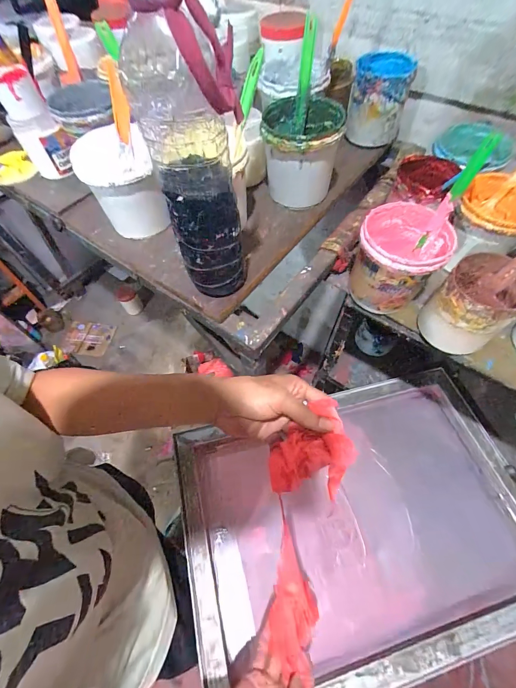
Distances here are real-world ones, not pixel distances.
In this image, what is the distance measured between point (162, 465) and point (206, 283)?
1170 mm

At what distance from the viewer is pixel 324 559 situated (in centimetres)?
58.7

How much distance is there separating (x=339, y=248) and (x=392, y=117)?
31.2 centimetres

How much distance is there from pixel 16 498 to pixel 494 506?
32.48 inches

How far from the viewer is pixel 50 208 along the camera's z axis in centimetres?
58.2

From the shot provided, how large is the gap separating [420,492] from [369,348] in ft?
1.170

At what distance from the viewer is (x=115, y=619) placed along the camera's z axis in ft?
1.261

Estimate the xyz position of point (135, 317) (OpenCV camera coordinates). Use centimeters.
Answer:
(-71.2, -15.1, 178.4)

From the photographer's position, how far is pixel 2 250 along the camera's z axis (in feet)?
4.724

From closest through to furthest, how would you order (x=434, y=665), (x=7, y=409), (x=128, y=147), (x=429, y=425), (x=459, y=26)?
1. (x=7, y=409)
2. (x=128, y=147)
3. (x=434, y=665)
4. (x=459, y=26)
5. (x=429, y=425)

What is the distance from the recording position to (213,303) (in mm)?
456

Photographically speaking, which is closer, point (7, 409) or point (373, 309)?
point (7, 409)

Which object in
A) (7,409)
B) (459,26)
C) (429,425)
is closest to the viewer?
(7,409)

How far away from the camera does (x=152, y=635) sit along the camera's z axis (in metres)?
0.447

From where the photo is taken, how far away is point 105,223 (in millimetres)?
546

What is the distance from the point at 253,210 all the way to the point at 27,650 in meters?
0.589

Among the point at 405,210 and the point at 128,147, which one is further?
the point at 405,210

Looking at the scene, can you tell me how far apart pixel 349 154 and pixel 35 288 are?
1.812 metres

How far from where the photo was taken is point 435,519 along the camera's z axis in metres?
0.672

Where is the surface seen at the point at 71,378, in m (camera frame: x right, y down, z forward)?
(-0.224, 0.041, 0.367)

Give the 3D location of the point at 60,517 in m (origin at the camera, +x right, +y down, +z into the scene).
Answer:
(-0.217, 0.191, 0.337)

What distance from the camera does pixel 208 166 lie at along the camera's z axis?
294 millimetres
